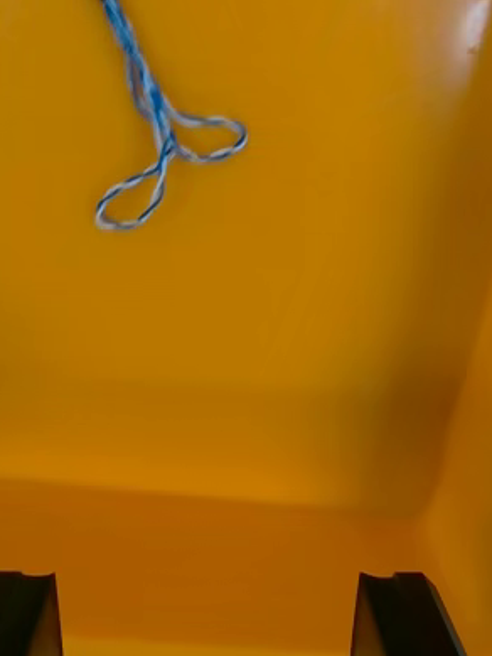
Point column 172, row 262 sits 223 millimetres from the camera.
Of point column 305, row 368 and point column 120, row 19, the one in front from the camera's view is point column 120, row 19.
Point column 304, row 505 appears at a camera distance of 267 millimetres.
The 3D distance between point column 305, row 368 and point column 304, row 505 comes to 59 millimetres.
The 3D distance between point column 268, row 508 and point column 120, row 19 comes to 184 millimetres.
The distance between the lens and point column 454, row 496 is 260 millimetres.
